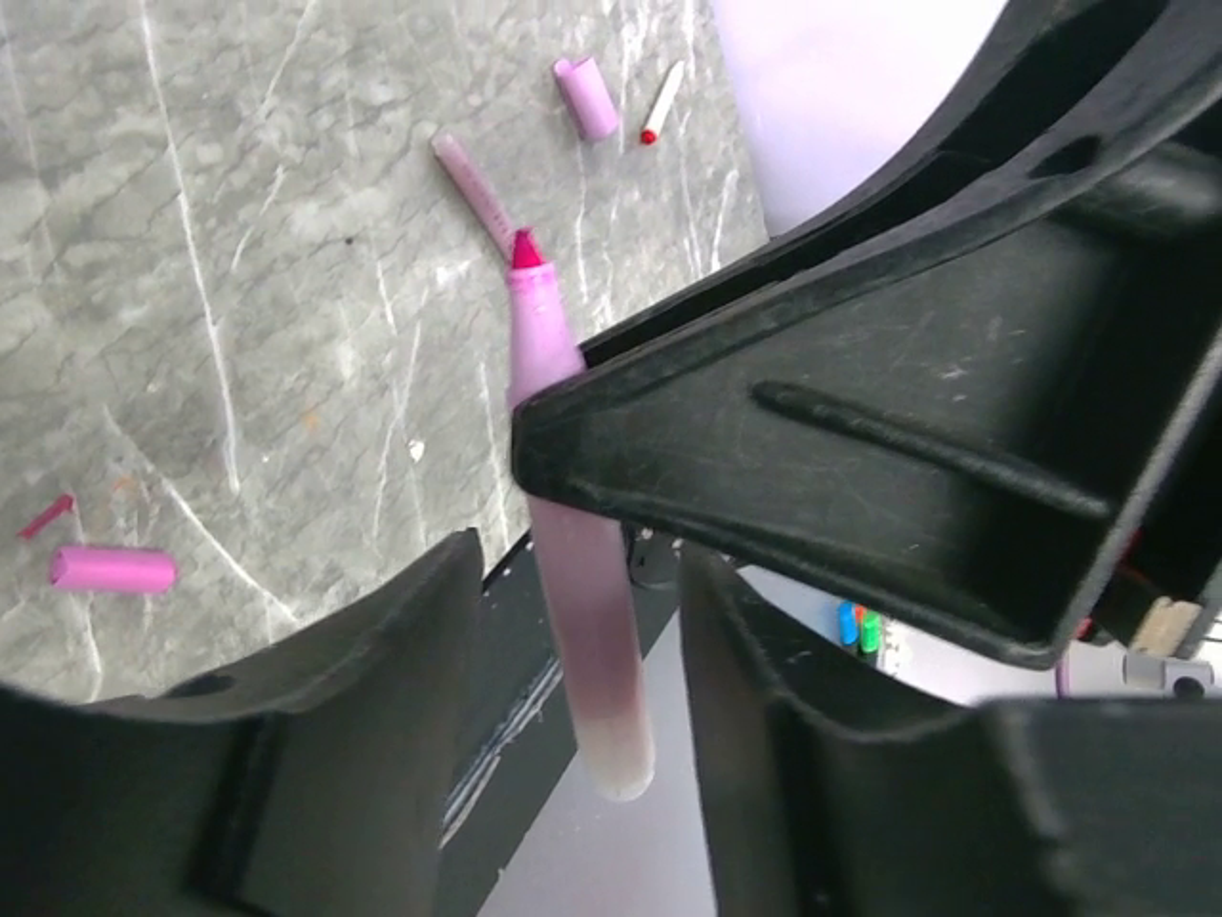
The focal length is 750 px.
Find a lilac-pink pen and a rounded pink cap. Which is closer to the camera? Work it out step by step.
Lilac-pink pen: at (579, 545), depth ≈ 11.7 cm
Rounded pink cap: at (583, 86), depth ≈ 40.2 cm
Comparison: 11.7 < 40.2
Answer: lilac-pink pen
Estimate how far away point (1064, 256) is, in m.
0.093
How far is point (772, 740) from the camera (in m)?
0.065
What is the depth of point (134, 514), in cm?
23.2
